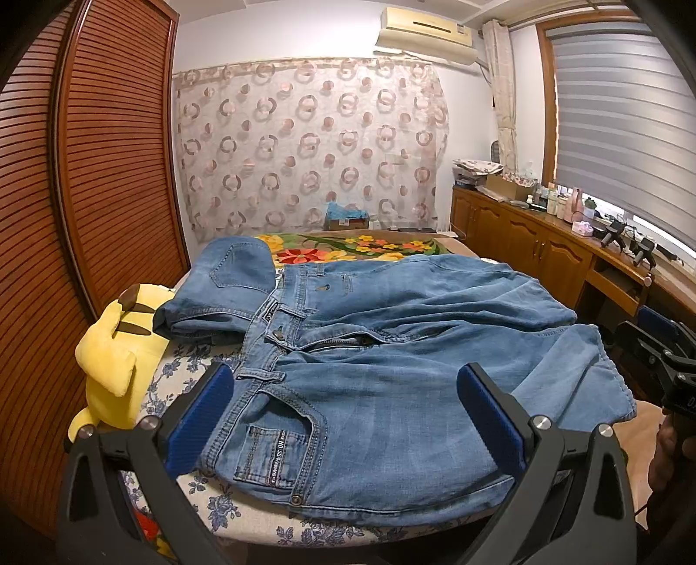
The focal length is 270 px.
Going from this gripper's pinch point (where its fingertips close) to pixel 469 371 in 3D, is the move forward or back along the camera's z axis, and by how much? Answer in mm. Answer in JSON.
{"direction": "back", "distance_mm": 38}

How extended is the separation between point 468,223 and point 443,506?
226.3 cm

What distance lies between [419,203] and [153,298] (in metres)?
2.133

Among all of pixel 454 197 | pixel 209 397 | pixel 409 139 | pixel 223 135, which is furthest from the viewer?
pixel 454 197

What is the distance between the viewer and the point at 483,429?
77mm

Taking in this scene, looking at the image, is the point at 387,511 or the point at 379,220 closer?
the point at 387,511

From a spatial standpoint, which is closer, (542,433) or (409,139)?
(542,433)

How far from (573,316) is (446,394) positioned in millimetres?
321

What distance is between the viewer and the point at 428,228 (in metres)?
2.302

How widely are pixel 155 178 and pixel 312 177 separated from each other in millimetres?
1321

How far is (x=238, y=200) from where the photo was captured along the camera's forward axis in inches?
77.50

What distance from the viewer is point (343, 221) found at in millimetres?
2014

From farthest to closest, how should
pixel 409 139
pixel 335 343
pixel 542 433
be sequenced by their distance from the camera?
pixel 409 139 → pixel 335 343 → pixel 542 433

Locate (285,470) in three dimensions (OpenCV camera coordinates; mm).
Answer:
(-48, 148, 175)

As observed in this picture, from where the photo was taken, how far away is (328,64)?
1.533 meters

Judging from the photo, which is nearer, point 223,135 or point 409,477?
point 409,477

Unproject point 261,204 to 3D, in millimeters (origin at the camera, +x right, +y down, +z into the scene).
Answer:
(-680, -684, 2023)

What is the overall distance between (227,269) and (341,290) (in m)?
0.210

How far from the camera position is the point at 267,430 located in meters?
0.211

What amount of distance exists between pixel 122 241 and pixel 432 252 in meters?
1.384

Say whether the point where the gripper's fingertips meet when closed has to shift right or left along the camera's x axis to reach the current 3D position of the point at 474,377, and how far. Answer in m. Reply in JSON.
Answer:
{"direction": "right", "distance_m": 0.049}

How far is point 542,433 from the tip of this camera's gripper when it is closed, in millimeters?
97

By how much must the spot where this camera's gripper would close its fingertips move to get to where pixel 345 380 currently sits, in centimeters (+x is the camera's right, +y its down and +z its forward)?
(0.0, 5.5, 11.8)

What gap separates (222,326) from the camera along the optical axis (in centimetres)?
30.2

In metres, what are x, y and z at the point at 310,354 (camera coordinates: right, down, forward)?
(-0.036, 0.070, 0.274)

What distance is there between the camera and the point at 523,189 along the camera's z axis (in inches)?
58.84

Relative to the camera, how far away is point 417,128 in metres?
1.863
